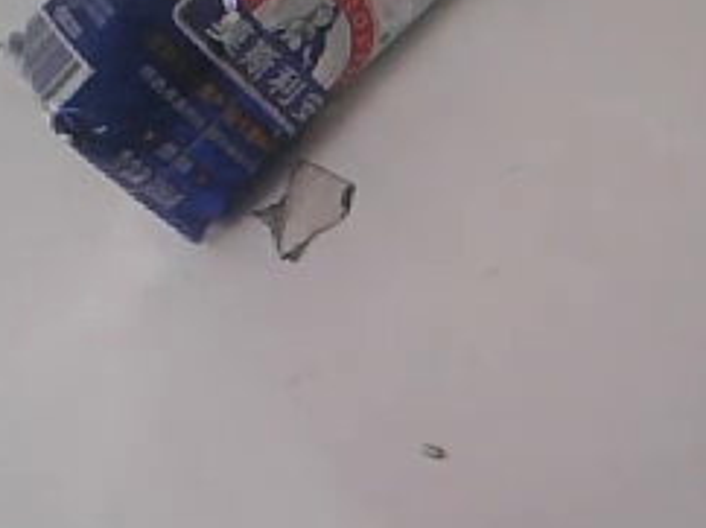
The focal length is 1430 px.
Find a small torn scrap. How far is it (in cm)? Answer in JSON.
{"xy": [319, 202], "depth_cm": 29.9}
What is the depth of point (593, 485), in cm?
23.5
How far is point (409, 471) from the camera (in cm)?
25.5
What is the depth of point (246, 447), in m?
0.277
